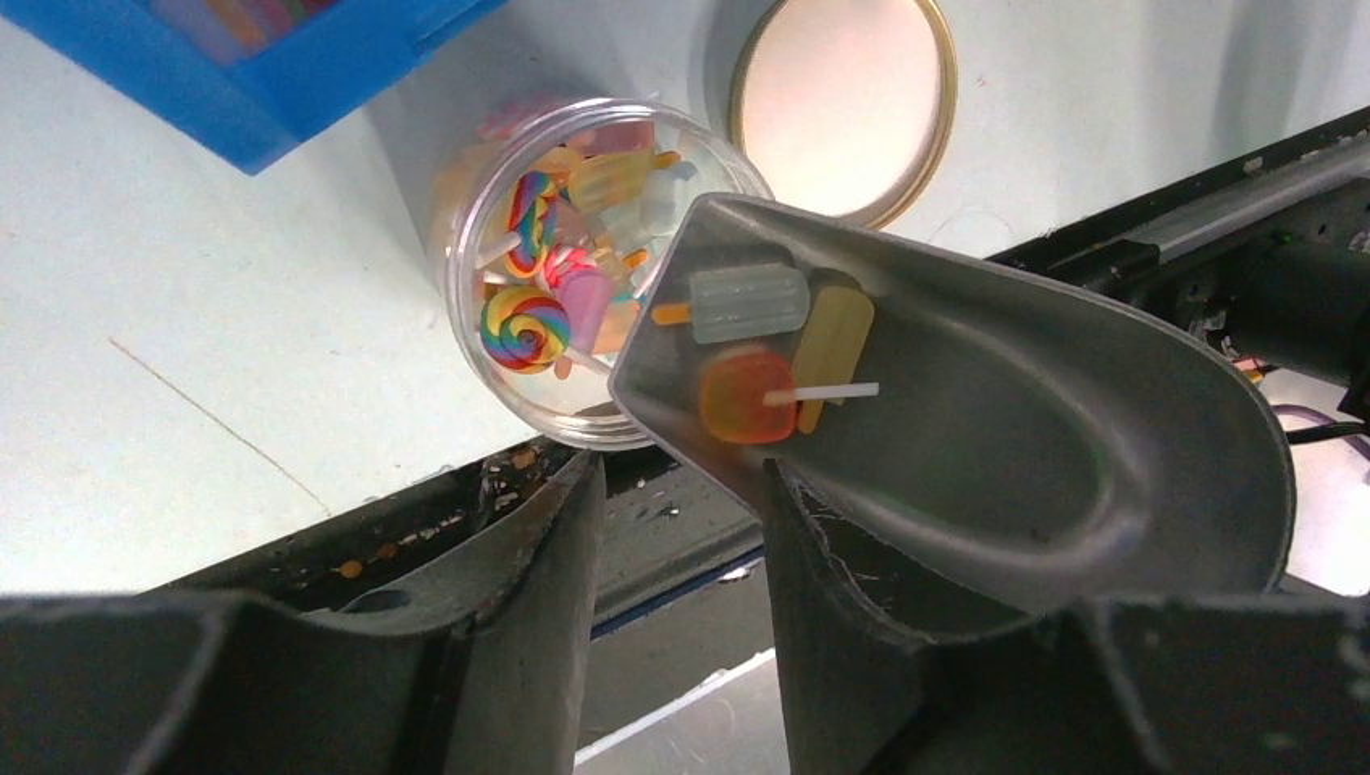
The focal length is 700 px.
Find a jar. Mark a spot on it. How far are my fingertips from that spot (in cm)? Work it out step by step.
Where the fingertips would meet: pixel (678, 472), depth ≈ 14.9 cm
Jar: pixel (606, 226), depth ≈ 17.6 cm
Ahead = object depth - fingertip depth = 17.6 - 14.9 = 2.7 cm
Right of the fingertips ≈ -1.9 cm
Down from the fingertips ≈ -5.9 cm
Straight-line distance = √(ahead² + right² + down²) = √(2.7² + (-1.9)² + (-5.9)²) = 6.8 cm
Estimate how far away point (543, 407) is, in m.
0.177
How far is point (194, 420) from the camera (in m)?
0.191
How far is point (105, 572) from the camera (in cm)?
19.7
